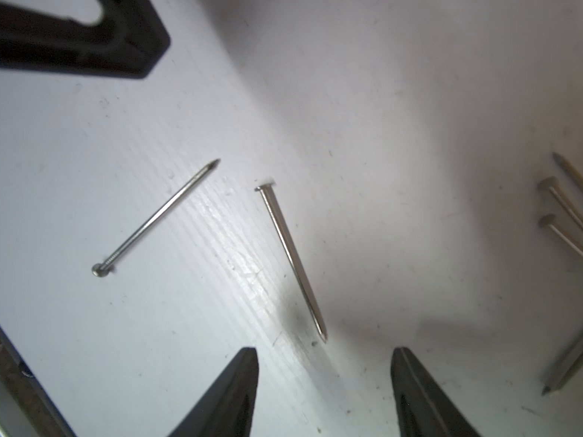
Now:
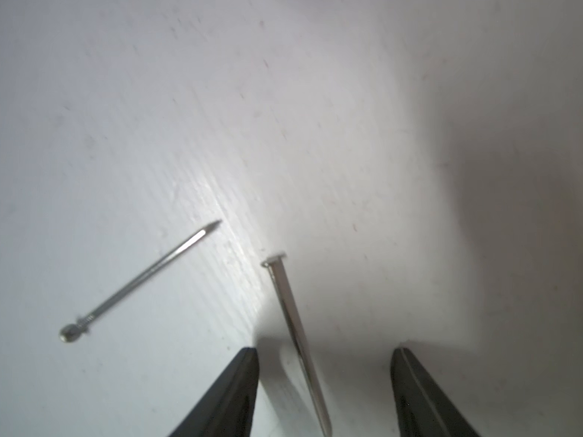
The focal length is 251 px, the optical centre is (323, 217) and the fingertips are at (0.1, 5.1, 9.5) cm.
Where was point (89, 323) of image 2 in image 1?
[114, 260]
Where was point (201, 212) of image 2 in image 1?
[202, 154]
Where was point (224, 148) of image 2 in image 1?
[217, 97]
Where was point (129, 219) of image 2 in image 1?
[142, 166]
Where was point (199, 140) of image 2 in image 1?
[196, 91]
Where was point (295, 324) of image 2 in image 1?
[285, 237]
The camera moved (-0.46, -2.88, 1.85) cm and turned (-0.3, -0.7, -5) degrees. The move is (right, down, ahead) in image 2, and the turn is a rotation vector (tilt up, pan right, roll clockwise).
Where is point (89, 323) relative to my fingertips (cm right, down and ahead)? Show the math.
Match in image 1: (114, 260)
Lens distortion: small
Corrected for the turn = (114, 260) rotated by (0.3, 0.7, 5) degrees = (116, 240)
Shift in y = 240 - 323 = -83 px
Pixels from centre = 240 - 217 = 23 px
Depth = (focal length * move down - pixels from centre * move ahead) / shift = (251 * (-2.88) - 23 * 1.85) / (-83) = (-722.88 - 42.55) / (-83) = -765.43 / (-83) = 9.2 cm
Right of the camera ≈ -8.7 cm
Down from the camera ≈ 3.6 cm
From the fingertips = (right, down, depth) - fingertips = (-8.7, 3.6, 9.2) - (0.1, 5.1, 9.5) = (-8.8, -1.5, -0.3) cm
Is that point where the fingertips would close? no
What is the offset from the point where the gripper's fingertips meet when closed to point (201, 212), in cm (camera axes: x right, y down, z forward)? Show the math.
Match in image 1: (202, 154)
Lens distortion: small
Corrected for the turn = (202, 154) rotated by (0.3, 0.7, 5) degrees = (212, 143)
Shift in y = 143 - 212 = -69 px
Pixels from centre = 143 - 217 = -74 px
Depth = (focal length * move down - pixels from centre * move ahead) / shift = (251 * (-2.88) - (-74) * 1.85) / (-69) = (-722.88 - (-136.9)) / (-69) = -585.98 / (-69) = 8.5 cm
Right of the camera = (x - centre x) * depth / focal length = (201 - 323) * 8.5 / 251 = -4.1 cm
Down from the camera = (y - centre y) * depth / focal length = (212 - 217) * 8.5 / 251 = -0.2 cm
From the fingertips = (right, down, depth) - fingertips = (-4.1, -0.2, 8.5) - (0.1, 5.1, 9.5) = (-4.2, -5.3, -1.0) cm
Is that point where the fingertips would close? no
